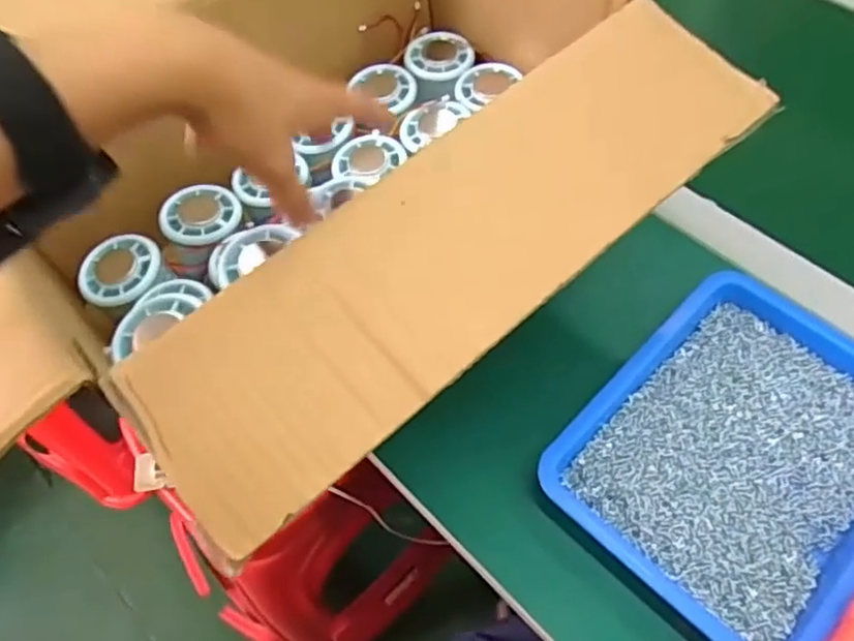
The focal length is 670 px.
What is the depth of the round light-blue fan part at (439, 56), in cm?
55.0
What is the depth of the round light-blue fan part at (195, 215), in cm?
48.5
